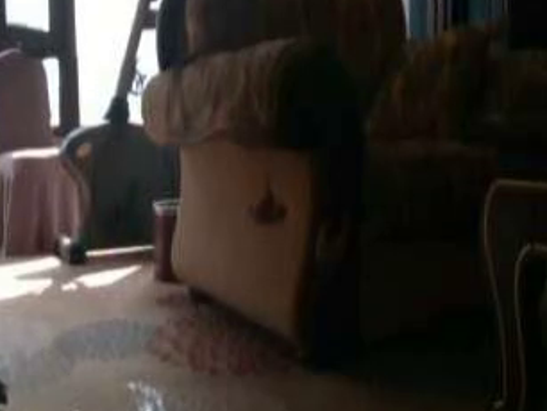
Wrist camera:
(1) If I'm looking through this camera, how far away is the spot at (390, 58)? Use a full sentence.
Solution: The spot at (390, 58) appears at a camera distance of 7.9 feet.
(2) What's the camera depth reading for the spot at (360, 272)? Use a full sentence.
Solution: The camera is separated from the spot at (360, 272) by 5.4 feet.
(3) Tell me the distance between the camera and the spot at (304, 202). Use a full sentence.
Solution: Relative to the camera, the spot at (304, 202) sits at a depth of 5.2 feet.
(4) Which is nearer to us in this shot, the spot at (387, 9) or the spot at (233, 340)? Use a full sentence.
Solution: Depth-wise, of the spot at (387, 9) and the spot at (233, 340), the nearer is the spot at (233, 340).
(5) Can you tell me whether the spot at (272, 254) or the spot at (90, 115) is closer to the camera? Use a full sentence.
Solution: Comparing the spot at (272, 254) and the spot at (90, 115), the smaller distance from the camera belongs to the spot at (272, 254).
